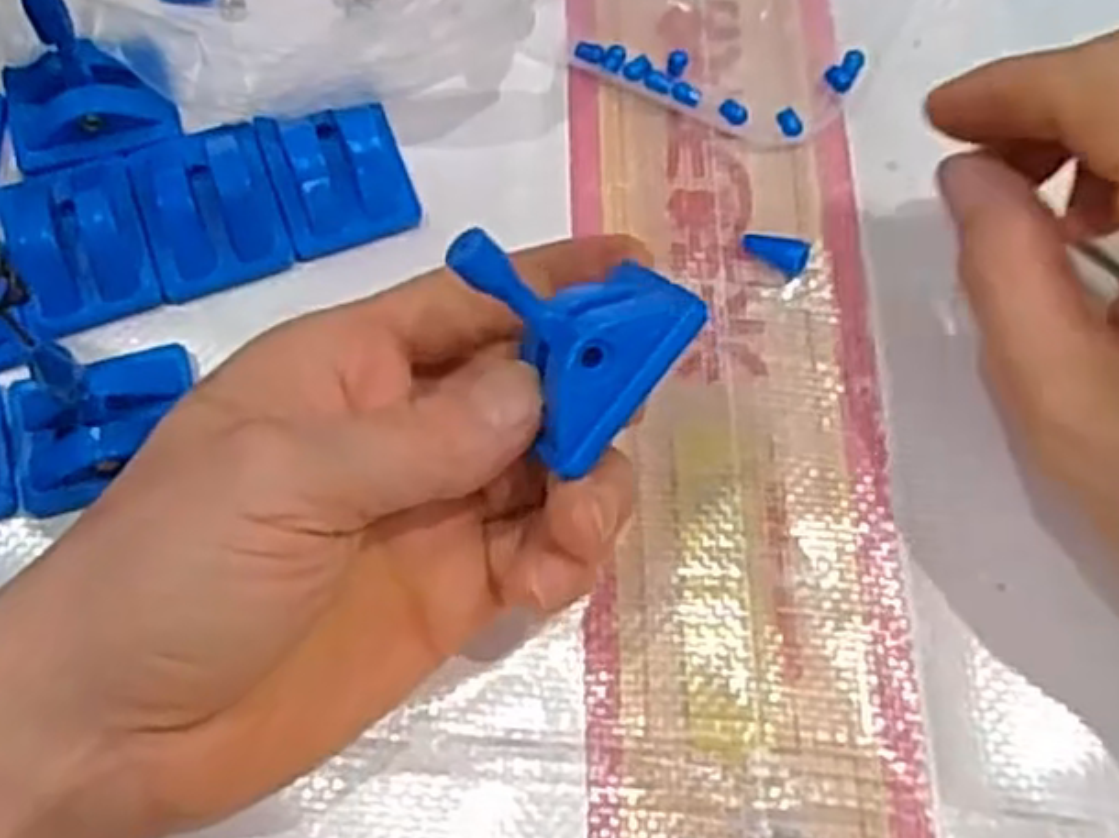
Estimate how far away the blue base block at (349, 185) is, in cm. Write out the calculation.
Opposite edges: (320, 111), (363, 246)
Real size ≈ 3.7 cm
Size in pixels = √((363 − 320)² + (246 − 111)²) = 142 px
Focal length ≈ 1240 px
Distance from the camera = focal length × real size / size in pixels = 1240 × 3.7 / 142 = 32.3 cm
